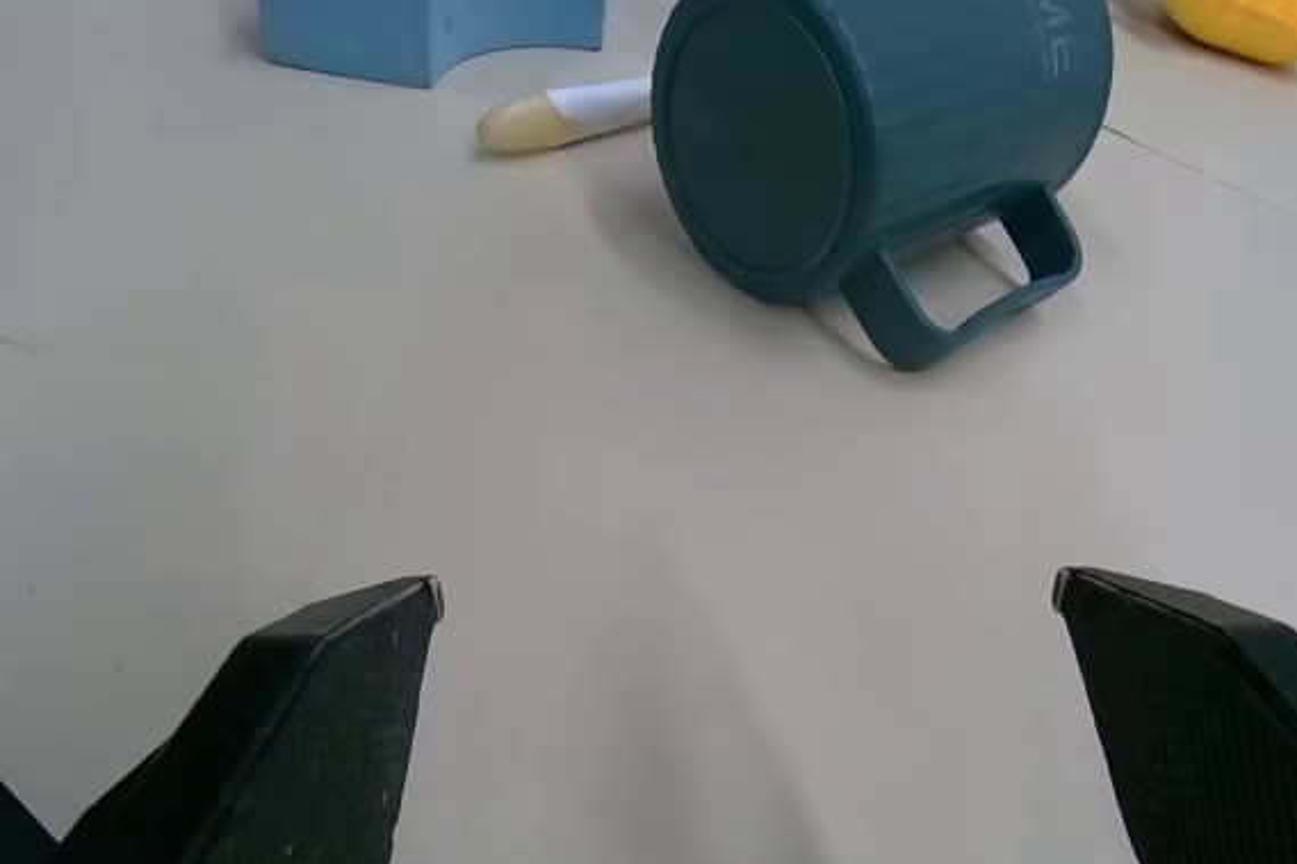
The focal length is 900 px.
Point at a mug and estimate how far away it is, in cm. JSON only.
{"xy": [837, 135], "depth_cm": 19.1}
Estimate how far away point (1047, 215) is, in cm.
23.8
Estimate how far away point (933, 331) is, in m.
0.21
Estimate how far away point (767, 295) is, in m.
0.23
